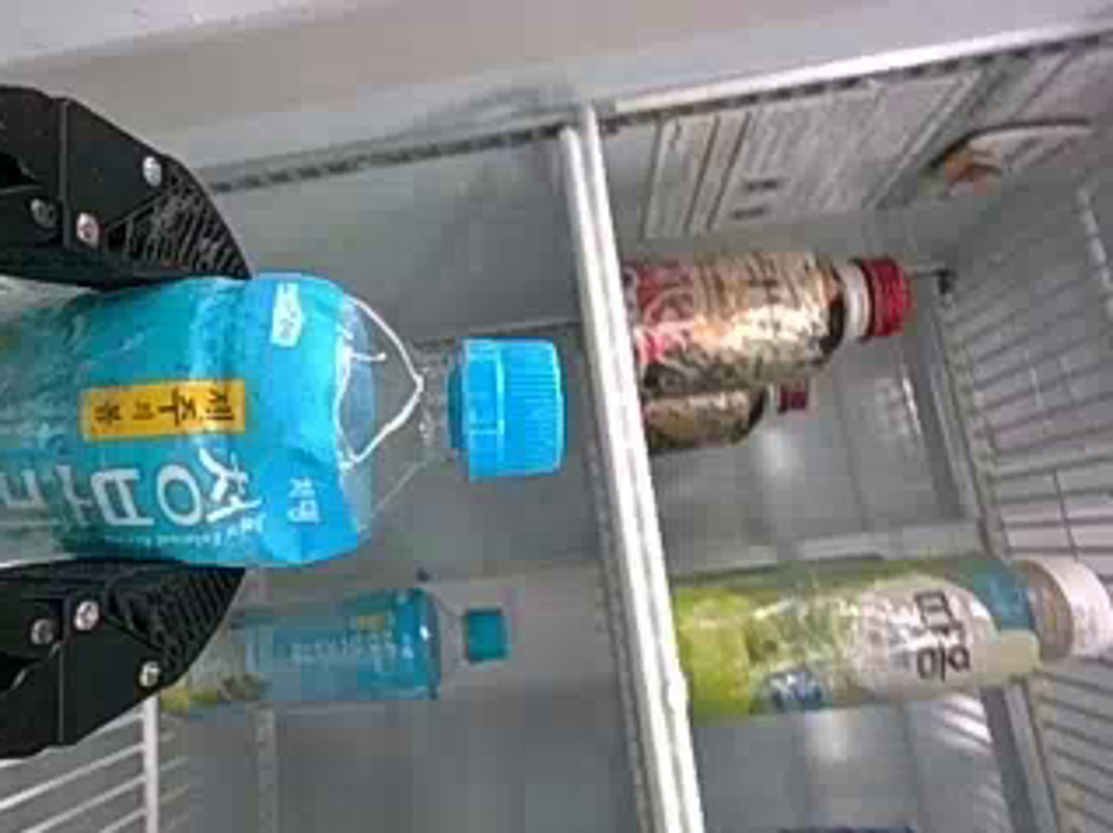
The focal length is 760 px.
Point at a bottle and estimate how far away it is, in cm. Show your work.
Pixel: (197, 421)
Edge pixels: (211, 281), (211, 561)
Size in pixels = 561 - 281 = 280 px
Physical size ~ 5.8 cm
Distance from the camera = focal length * physical size / size in pixels = 760 * 5.8 / 280 = 15.7 cm
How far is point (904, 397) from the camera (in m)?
0.598
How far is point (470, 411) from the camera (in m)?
0.172
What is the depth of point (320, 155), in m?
0.339
